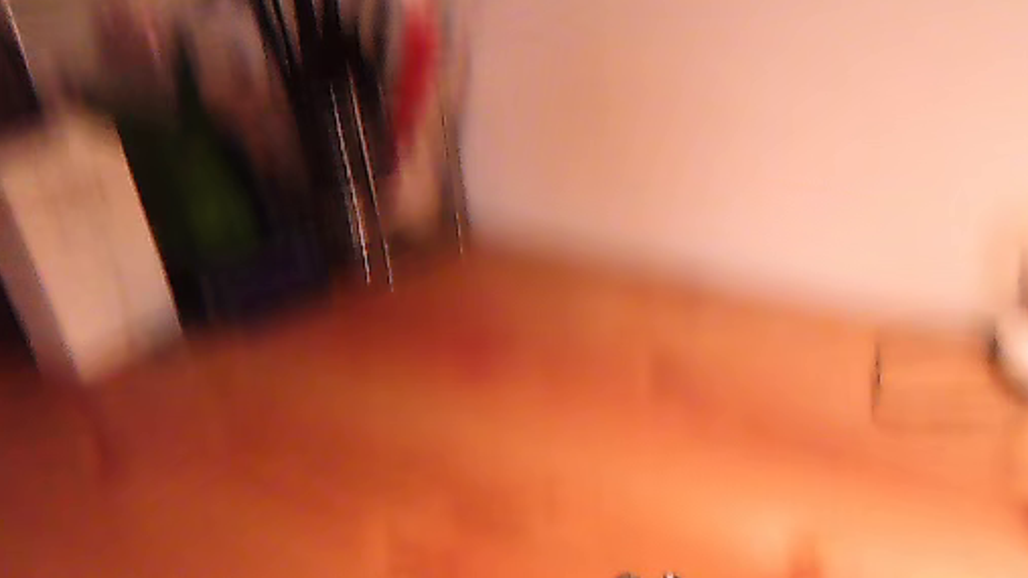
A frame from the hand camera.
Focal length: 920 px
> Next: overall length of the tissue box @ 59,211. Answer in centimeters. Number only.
18.1
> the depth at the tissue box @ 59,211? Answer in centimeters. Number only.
66.3
